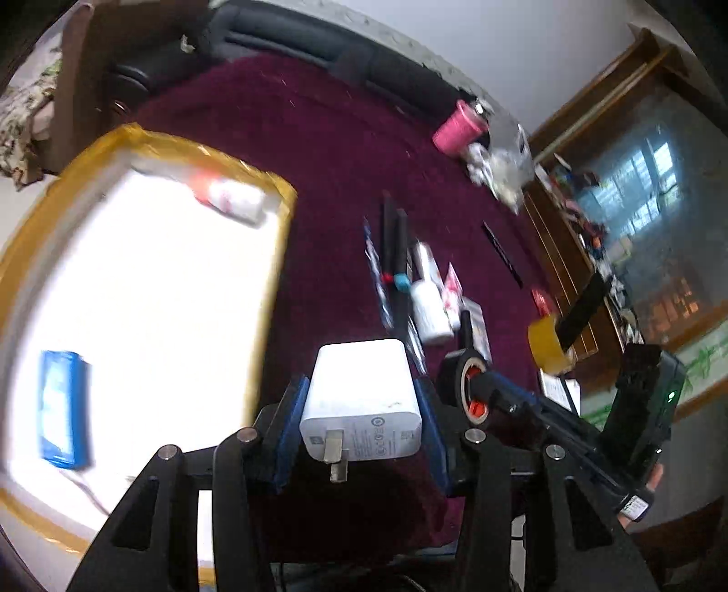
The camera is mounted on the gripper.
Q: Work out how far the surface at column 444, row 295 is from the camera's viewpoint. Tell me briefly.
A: The depth is 29.9 centimetres.
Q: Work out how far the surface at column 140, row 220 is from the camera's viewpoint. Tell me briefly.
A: The depth is 16.3 centimetres.
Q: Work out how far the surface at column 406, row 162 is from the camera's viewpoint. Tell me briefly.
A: The depth is 46.1 centimetres.
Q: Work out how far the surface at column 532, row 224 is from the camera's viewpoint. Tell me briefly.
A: The depth is 118.0 centimetres.
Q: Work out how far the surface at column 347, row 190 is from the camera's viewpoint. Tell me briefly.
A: The depth is 32.5 centimetres.
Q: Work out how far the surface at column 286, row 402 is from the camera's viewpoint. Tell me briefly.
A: The depth is 9.8 centimetres.
